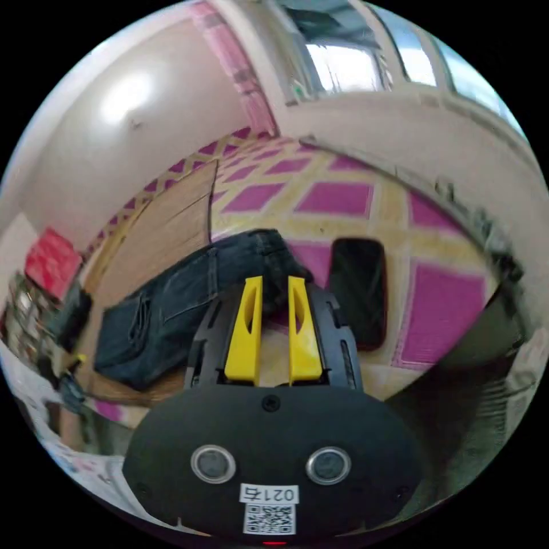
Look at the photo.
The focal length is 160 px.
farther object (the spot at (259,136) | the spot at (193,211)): spot at (259,136)
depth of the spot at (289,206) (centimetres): 58.8
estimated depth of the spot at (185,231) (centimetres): 73.2
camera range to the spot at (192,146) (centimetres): 156.9
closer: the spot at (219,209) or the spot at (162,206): spot at (219,209)
